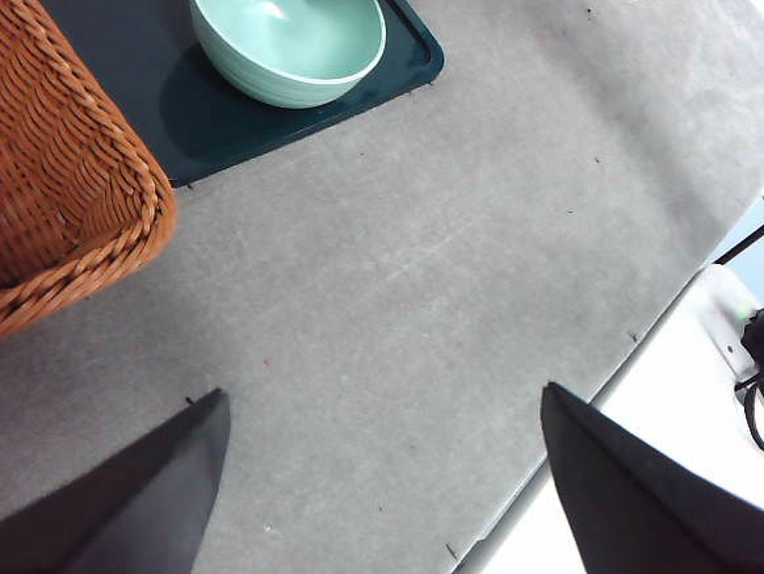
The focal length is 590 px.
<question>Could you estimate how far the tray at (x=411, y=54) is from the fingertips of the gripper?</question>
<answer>Around 39.5 centimetres.</answer>
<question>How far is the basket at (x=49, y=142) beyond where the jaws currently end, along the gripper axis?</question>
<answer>Around 18.2 centimetres.</answer>
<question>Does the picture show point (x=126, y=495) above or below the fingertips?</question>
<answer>Below.</answer>
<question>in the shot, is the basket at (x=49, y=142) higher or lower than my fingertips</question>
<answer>Higher.</answer>
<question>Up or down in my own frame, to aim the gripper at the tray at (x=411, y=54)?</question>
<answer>Up.</answer>
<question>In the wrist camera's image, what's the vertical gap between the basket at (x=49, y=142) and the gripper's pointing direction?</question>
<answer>2.3 centimetres up.</answer>
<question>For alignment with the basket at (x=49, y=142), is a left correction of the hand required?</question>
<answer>Yep.</answer>
